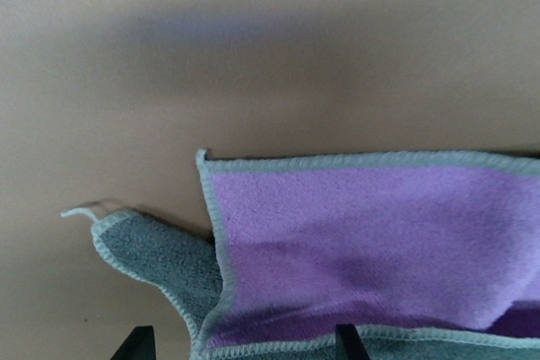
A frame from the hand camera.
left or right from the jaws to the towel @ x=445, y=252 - Right.
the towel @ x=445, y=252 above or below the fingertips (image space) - Above.
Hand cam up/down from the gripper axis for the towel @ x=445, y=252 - Up.
